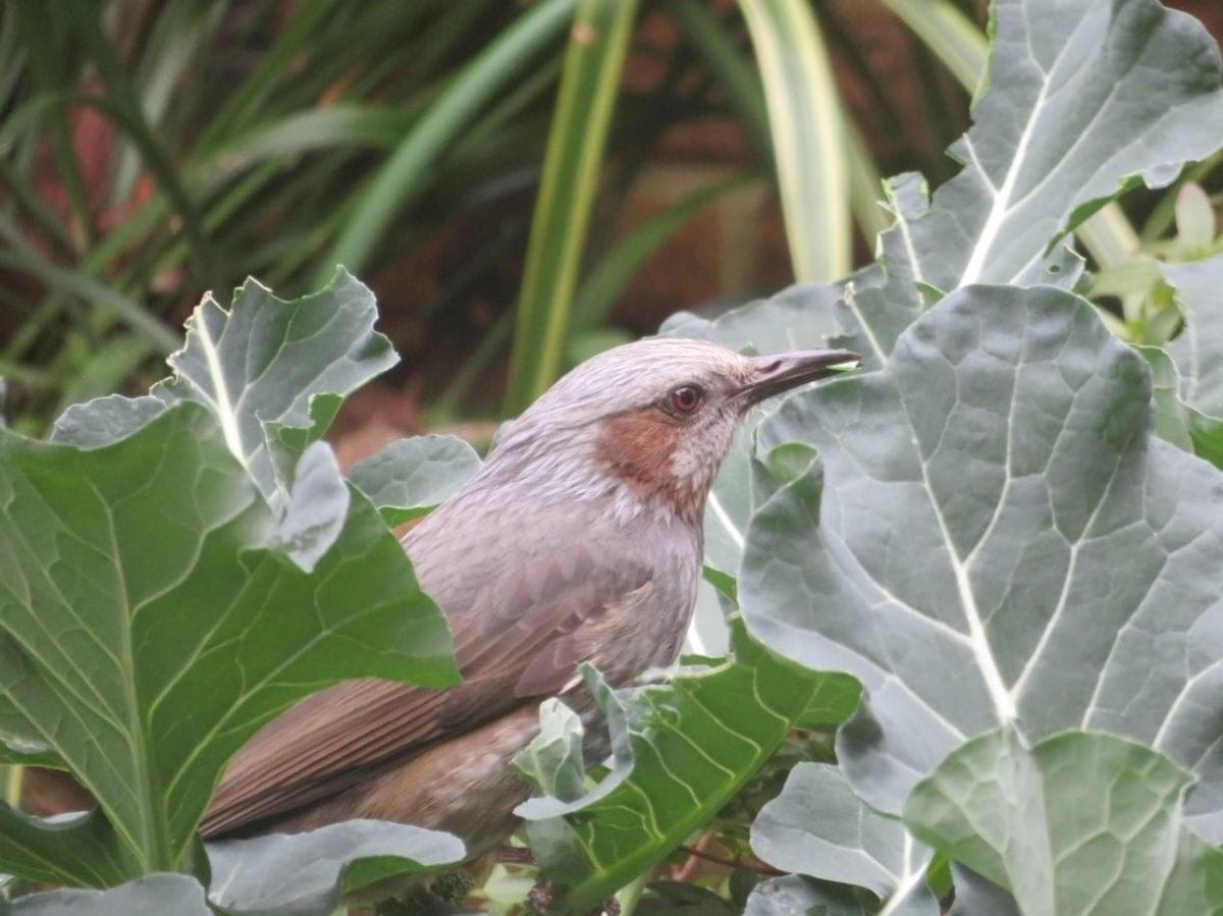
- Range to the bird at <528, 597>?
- about 51.6cm
